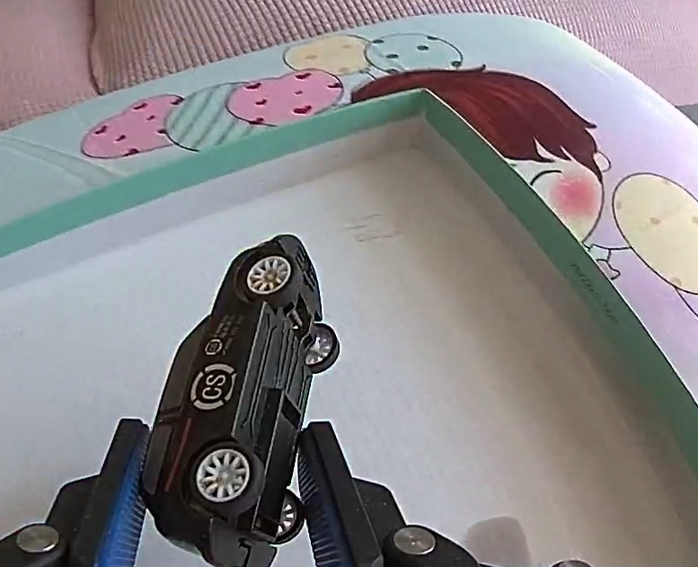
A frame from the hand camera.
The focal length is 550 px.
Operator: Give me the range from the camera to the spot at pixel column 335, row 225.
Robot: 22.1 centimeters
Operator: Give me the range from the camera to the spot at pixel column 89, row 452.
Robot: 16.0 centimeters
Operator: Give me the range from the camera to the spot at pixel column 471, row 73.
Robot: 29.3 centimeters
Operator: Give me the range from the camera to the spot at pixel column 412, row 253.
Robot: 21.2 centimeters
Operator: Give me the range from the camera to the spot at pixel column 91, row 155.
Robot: 26.1 centimeters
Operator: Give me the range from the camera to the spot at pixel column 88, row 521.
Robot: 7.5 centimeters
